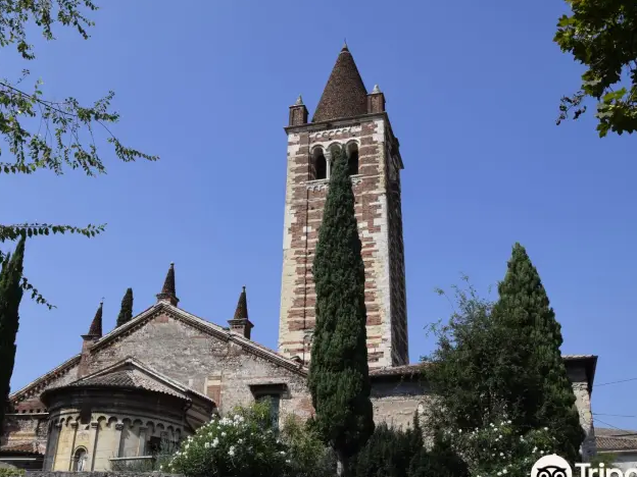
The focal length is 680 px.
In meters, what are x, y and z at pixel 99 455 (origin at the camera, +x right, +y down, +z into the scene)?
(-6.88, 6.81, 21.55)

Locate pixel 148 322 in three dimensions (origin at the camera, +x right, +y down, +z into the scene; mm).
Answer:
(-7190, 3552, 28856)

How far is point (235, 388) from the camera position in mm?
26816

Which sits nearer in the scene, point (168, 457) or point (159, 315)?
point (168, 457)

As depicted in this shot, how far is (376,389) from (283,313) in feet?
33.1

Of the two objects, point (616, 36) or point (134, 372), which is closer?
point (616, 36)

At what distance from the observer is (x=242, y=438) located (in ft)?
53.0

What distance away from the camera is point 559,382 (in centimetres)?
1973

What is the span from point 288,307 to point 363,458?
15829 mm

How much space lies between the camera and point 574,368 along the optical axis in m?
23.3

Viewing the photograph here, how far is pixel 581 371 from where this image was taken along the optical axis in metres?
23.2

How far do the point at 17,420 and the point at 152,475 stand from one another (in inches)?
558

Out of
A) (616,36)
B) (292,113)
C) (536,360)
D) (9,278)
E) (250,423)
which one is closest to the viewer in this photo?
(616,36)

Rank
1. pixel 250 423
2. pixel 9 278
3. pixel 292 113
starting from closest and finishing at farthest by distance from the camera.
pixel 250 423, pixel 9 278, pixel 292 113

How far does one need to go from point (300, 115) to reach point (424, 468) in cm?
2596

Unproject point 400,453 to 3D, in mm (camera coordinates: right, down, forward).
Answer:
(2167, 5678, 18363)

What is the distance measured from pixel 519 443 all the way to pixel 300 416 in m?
10.3

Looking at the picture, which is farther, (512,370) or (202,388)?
(202,388)

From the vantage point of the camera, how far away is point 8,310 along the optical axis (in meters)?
24.3

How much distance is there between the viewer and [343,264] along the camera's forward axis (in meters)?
23.6

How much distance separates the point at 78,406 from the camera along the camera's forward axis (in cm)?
2227

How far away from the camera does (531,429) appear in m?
18.0

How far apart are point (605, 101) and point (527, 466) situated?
12.1m
